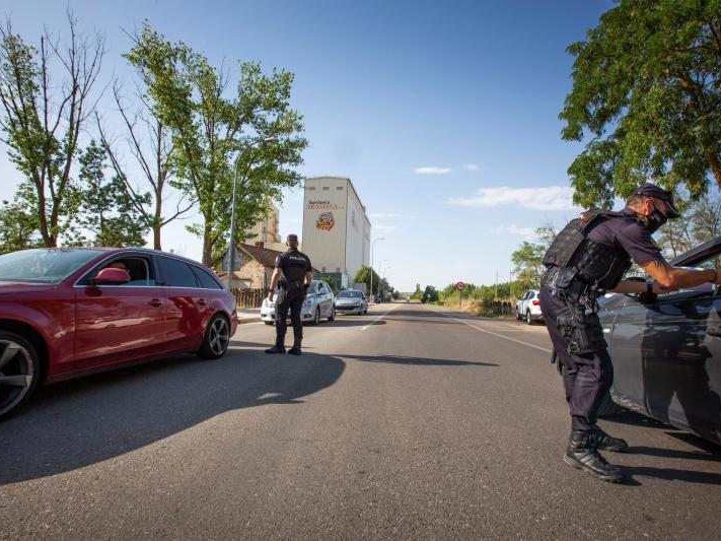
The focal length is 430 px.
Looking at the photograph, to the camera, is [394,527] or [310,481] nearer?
[394,527]

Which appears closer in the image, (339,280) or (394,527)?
(394,527)

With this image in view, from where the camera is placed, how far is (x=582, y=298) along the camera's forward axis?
263 cm

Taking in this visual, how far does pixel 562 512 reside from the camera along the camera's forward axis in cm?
206

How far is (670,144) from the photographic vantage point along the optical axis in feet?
35.8

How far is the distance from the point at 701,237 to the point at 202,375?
1067 inches

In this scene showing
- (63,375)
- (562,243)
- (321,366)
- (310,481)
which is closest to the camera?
(310,481)

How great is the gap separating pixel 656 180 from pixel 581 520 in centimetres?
1280

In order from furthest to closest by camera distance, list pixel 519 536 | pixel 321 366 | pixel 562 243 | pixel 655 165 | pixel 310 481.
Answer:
pixel 655 165
pixel 321 366
pixel 562 243
pixel 310 481
pixel 519 536

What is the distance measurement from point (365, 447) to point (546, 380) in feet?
11.7

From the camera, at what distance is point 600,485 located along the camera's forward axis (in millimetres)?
2368

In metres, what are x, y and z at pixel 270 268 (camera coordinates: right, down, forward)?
(-10.08, -0.22, 48.50)

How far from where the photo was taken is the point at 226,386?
467 centimetres

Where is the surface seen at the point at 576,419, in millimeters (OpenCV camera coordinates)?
(1352, 933, 2623)

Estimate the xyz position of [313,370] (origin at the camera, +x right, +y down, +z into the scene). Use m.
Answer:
(-0.61, 1.33, 5.68)

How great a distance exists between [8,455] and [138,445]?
69 centimetres

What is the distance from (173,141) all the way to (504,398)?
23.7m

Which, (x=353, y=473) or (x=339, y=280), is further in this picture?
(x=339, y=280)

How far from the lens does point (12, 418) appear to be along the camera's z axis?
335 cm

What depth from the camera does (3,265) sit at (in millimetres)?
4193

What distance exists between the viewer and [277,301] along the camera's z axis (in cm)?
716

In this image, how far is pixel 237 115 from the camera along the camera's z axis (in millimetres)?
25405

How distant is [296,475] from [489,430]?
64.0 inches
